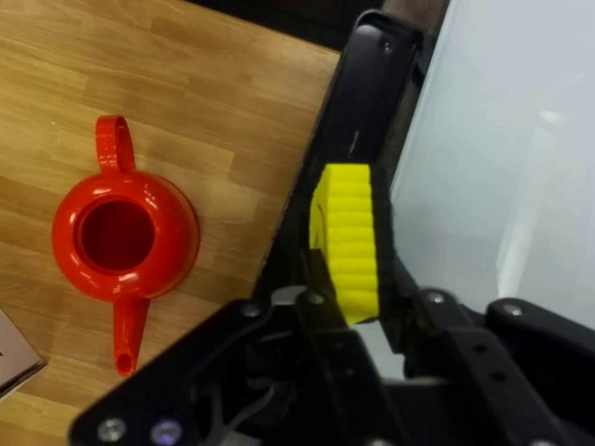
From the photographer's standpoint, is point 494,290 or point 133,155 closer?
point 494,290

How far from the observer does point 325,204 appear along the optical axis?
0.164 m

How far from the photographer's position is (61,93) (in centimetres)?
39.4

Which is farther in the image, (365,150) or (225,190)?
(225,190)

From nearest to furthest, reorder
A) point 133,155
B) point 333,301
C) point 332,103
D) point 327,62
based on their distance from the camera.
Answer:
point 333,301 → point 332,103 → point 133,155 → point 327,62

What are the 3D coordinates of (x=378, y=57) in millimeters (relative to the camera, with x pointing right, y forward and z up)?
(38, 218, 78)

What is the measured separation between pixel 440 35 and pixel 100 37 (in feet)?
1.035

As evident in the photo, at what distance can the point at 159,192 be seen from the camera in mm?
326

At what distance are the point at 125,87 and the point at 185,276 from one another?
0.596ft

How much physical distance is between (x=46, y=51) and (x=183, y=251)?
0.231 m

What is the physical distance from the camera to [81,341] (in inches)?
15.23

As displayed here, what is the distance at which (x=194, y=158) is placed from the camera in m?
0.411

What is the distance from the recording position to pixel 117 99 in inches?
15.83

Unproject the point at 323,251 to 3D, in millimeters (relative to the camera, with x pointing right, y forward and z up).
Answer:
(9, 158, -10)

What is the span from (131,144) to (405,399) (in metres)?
0.332

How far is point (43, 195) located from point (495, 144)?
0.358 metres

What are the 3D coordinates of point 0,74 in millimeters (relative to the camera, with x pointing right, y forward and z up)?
(-262, 387, 132)

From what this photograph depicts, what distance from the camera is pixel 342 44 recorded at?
0.441 meters

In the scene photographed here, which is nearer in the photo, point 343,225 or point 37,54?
point 343,225

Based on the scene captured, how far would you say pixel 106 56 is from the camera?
40.3 centimetres

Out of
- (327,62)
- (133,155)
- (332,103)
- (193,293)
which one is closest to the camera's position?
(332,103)

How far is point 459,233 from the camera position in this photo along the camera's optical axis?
219 mm

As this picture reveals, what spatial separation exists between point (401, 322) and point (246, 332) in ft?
0.177
